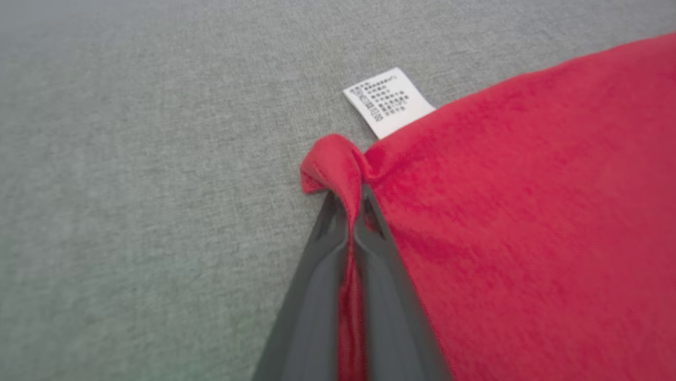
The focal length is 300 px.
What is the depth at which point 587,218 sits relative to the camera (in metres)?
0.09

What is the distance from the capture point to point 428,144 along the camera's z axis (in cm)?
11.1

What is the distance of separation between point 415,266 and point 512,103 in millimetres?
83

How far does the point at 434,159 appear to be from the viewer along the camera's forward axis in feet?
0.36

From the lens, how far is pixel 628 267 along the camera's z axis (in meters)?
0.09

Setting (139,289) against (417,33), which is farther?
(417,33)

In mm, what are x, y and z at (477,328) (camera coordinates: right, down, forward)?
(38, 37, 80)

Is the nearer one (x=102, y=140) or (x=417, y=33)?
(x=102, y=140)

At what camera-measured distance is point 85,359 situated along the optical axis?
0.262ft

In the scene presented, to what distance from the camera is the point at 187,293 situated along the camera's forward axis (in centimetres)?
8.6

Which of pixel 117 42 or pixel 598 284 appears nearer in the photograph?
pixel 598 284

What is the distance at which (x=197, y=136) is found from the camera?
0.11m

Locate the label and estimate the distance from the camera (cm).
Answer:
(390, 101), 11.7 cm

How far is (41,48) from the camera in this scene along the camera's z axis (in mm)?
150

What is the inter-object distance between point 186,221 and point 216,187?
14 millimetres

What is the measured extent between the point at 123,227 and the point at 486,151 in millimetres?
126

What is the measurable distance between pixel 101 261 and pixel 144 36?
11.6 centimetres

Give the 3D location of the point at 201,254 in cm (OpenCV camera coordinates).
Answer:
(-3.9, 1.8, 9.1)
